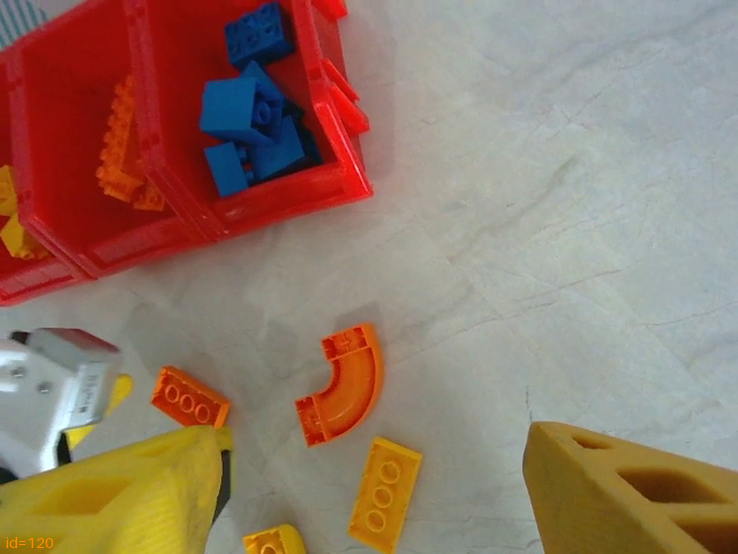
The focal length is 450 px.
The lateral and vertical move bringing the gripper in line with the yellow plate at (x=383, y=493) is 10 millimetres to the right and 172 millimetres down.
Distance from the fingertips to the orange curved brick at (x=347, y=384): 205 millimetres.
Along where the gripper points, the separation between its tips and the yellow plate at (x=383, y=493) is 126 millimetres.
